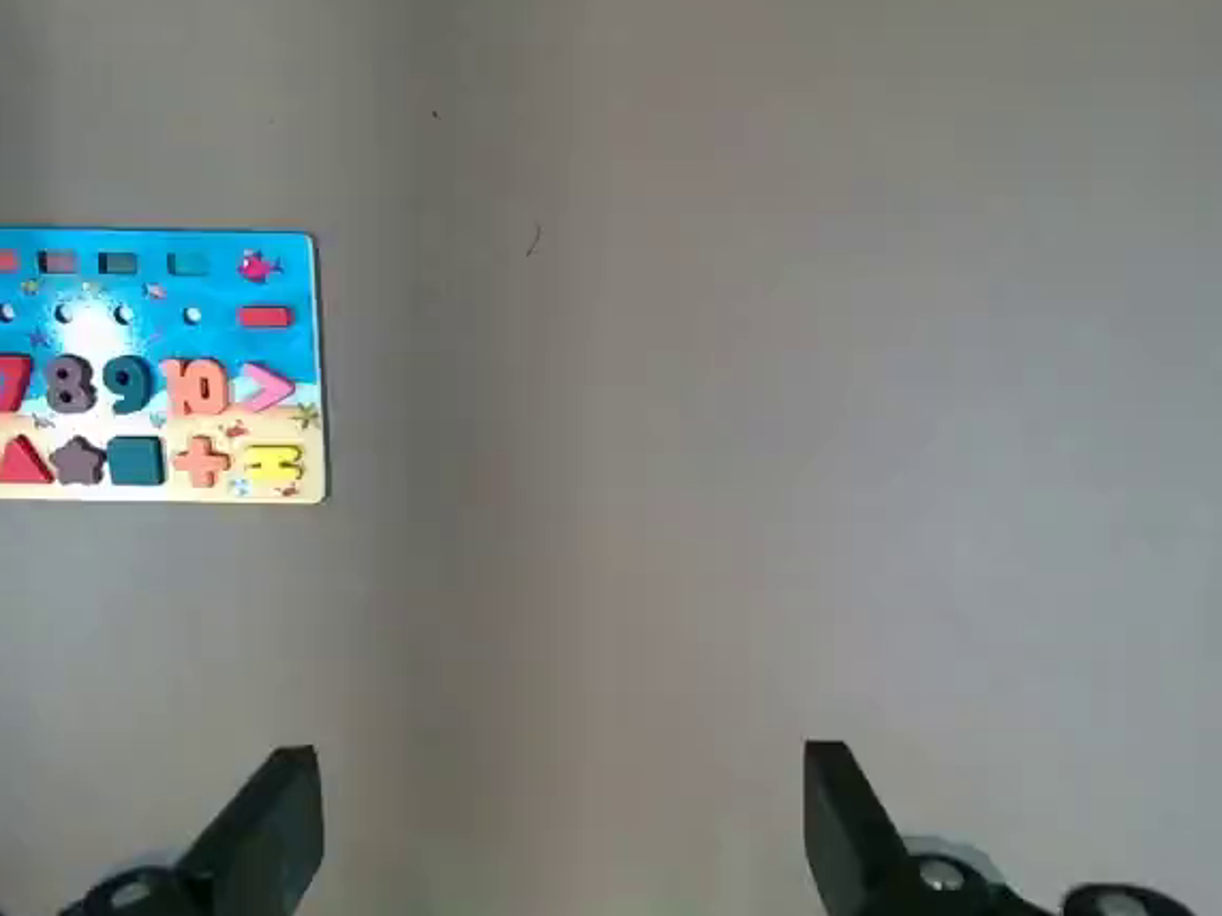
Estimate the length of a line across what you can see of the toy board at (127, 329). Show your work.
Actual size ≈ 17.8 cm
Edge pixels: (124, 499), (129, 229)
Size in the image = √((129 − 124)² + (499 − 229)²) = 270 px
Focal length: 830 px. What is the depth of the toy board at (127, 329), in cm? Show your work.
Distance = focal length × actual size ÷ size in the image = 830 × 17.8 ÷ 270 = 54.7 cm
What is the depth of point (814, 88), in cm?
50.7
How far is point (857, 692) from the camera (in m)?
0.589
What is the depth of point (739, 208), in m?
0.525
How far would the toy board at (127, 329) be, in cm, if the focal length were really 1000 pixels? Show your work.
Distance = focal length × actual size ÷ size in the image = 1000 × 17.8 ÷ 270 = 65.9 cm
